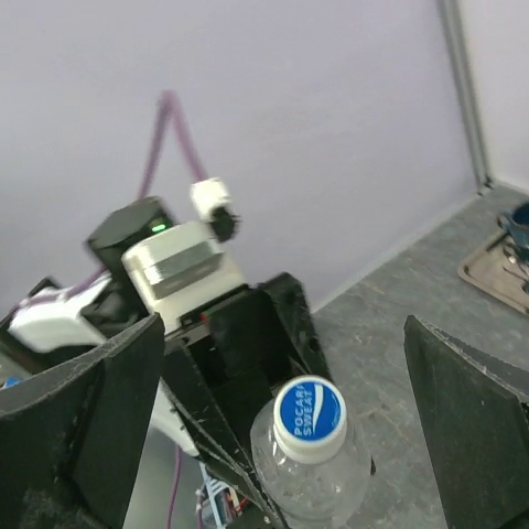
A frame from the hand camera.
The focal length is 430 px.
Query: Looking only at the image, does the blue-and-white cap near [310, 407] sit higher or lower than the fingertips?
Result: In the image, the blue-and-white cap near [310, 407] appears lower than the fingertips.
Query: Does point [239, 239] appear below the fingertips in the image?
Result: No.
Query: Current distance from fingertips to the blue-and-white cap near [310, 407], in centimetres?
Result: It measures 4.7 centimetres.
